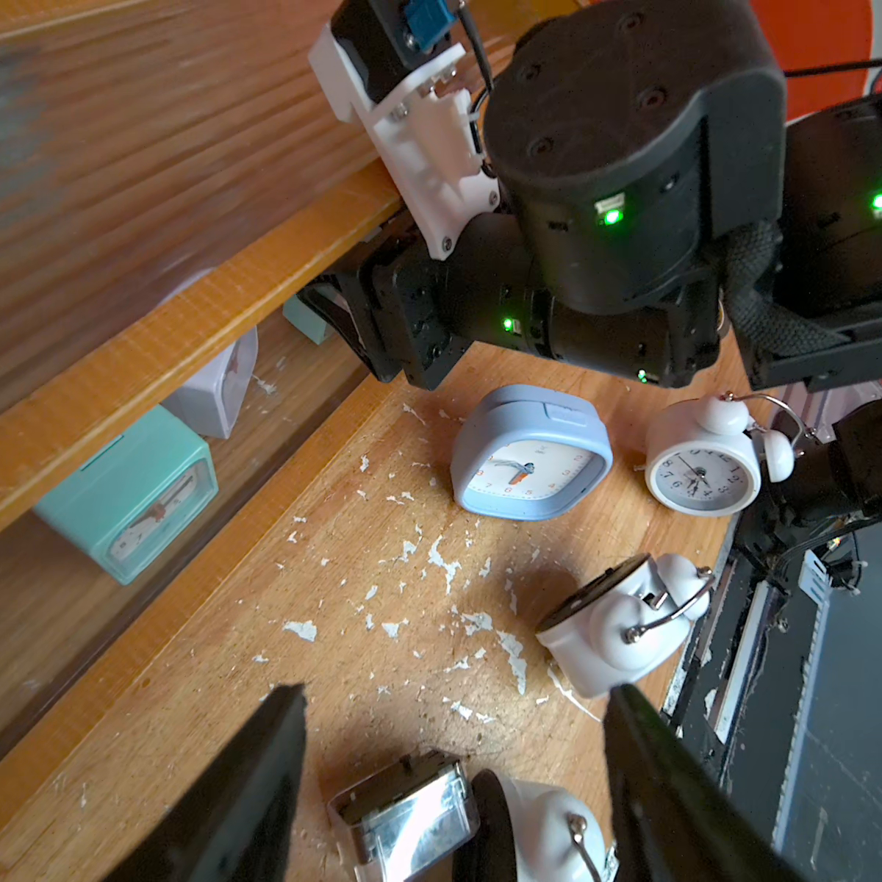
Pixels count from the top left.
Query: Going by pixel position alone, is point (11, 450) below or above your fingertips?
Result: Above.
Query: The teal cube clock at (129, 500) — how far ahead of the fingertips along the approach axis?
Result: 10.3 cm.
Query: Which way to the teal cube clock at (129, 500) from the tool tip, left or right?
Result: Left.
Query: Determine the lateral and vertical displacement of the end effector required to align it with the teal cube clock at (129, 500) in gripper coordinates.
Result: 12.9 cm left, then 2.7 cm down.
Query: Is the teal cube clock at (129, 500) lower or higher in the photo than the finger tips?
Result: Higher.
